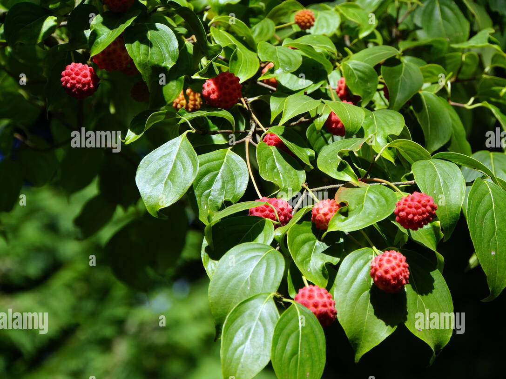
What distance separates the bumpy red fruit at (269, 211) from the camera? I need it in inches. 15.4 inches
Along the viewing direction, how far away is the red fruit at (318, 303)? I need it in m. 0.358 meters
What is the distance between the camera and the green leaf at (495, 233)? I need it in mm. 382 millimeters
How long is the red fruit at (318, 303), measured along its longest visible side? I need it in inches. 0.9 inches
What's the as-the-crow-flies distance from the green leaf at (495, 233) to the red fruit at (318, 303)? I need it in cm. 10.2 centimeters
